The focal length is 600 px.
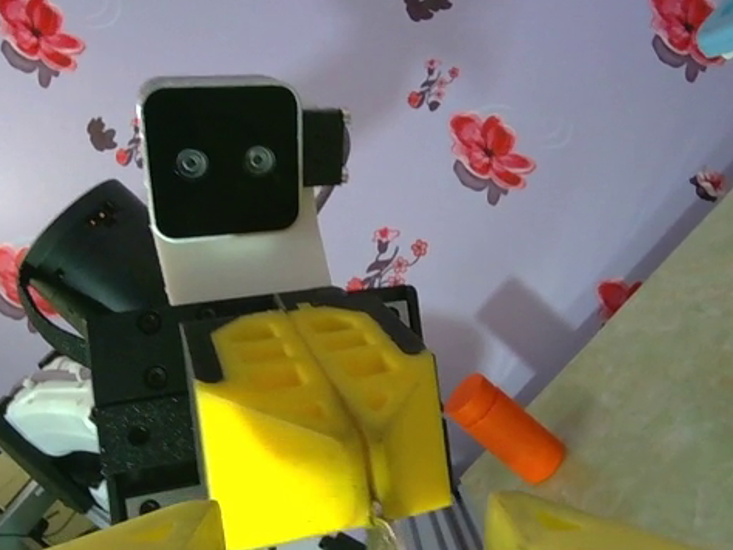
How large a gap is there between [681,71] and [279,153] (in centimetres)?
72.8

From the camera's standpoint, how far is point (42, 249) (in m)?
0.225

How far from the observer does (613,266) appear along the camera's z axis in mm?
761

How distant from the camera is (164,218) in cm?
16.3

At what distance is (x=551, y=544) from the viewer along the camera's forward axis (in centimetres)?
7.2

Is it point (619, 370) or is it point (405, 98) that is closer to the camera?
point (619, 370)

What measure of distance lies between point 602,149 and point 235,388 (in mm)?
725

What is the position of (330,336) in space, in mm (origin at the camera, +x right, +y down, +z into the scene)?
(-8, 14, 138)

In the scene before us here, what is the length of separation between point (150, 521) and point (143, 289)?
16.2 cm

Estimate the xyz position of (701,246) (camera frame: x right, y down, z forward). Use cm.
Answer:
(35.1, -3.0, 64.3)

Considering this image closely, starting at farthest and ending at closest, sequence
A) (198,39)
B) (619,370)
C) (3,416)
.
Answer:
(198,39) > (619,370) > (3,416)

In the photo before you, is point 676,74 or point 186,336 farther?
point 676,74

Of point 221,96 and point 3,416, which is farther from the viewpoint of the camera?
point 3,416

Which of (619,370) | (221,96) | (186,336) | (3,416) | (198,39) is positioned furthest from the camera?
(198,39)

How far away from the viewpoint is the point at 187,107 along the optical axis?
0.511 ft

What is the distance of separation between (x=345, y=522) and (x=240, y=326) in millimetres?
58

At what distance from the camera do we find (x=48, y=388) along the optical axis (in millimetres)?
409

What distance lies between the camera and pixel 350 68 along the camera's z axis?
0.722 m

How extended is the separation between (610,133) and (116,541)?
0.772 m

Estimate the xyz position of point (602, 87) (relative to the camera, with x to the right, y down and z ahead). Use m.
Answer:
(0.283, -0.226, 0.736)

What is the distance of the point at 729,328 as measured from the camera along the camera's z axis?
1.689 feet

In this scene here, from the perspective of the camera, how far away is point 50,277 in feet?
0.740

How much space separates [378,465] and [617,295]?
735mm
